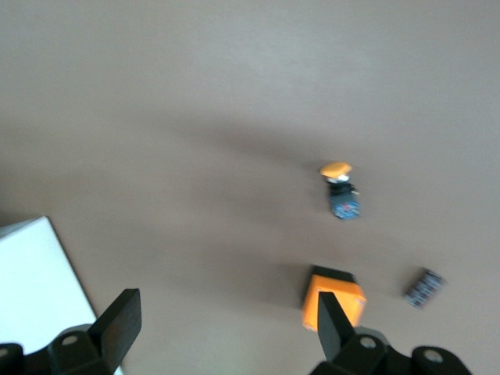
Is the orange cube higher or lower than the gripper's aim point in the wrist camera, and by what distance? Tell me briefly. Just 140 mm down.
The gripper needs to line up with the orange cube; what side-to-side move does that take? Tell me briefly. Best guess: 158 mm to the right.
